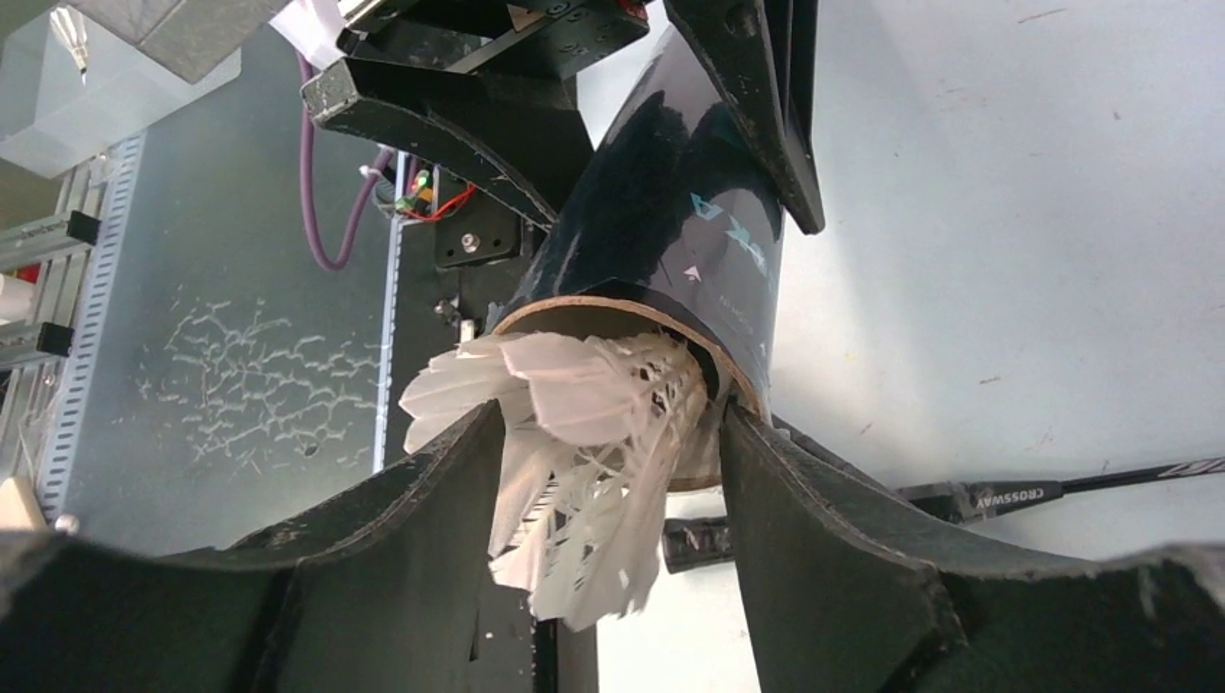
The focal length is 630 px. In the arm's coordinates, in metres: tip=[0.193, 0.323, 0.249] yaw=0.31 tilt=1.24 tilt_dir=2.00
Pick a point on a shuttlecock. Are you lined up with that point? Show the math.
Shuttlecock: pixel (601, 397)
Where the gripper would land if lowered straight down: (611, 417)
Offset right in the image ≈ 0.006 m
Offset up in the image ≈ -0.001 m
Image right, in the arm's axes = (cos(yaw), sin(yaw)) = (cos(0.31), sin(0.31)) = (0.952, 0.305)
Image up, in the arm's axes = (-sin(yaw), cos(yaw)) = (-0.305, 0.952)
Move = offset right * image right + offset up * image up = 0.006 * (0.952, 0.305) + (-0.001) * (-0.305, 0.952) = (0.006, 0.001) m
Goal = tip + move = (0.193, 0.323) + (0.006, 0.001) = (0.199, 0.324) m
Length of the move = sqrt(0.006^2 + 0.001^2) = 0.006 m
Lined up (within 0.02 m)? 0.006 < 0.02, so yes
